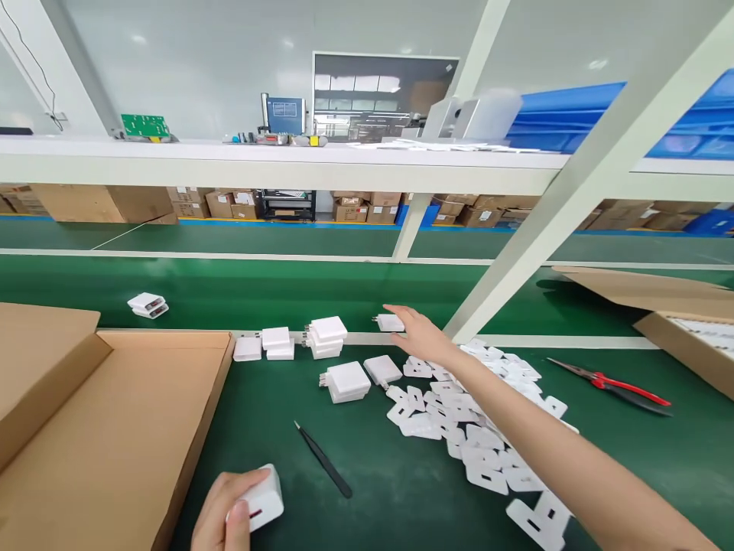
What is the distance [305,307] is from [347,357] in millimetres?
746

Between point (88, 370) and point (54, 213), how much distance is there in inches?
48.86

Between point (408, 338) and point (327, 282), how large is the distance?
70.8cm

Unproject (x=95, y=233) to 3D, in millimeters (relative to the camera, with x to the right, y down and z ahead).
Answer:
(-1307, -274, 933)

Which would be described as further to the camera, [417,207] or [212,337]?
[417,207]

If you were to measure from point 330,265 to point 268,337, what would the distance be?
0.616 meters

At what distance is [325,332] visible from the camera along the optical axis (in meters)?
0.415

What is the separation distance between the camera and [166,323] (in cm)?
116.3

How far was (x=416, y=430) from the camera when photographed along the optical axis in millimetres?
393

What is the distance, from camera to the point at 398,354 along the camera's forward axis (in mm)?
522

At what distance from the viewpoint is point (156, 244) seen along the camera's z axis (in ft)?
3.798

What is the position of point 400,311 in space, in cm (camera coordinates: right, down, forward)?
(5.7, 8.9, 47.2)

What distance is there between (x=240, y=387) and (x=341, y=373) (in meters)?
0.200

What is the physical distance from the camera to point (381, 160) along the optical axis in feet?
0.939

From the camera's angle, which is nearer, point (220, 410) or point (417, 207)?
point (220, 410)

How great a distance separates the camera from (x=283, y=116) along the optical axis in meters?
2.341

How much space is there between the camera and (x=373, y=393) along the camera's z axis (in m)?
0.432

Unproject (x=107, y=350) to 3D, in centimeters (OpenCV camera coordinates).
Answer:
(-50.4, 19.6, 38.0)

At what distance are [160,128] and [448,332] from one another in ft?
2.163

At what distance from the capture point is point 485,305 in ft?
1.579
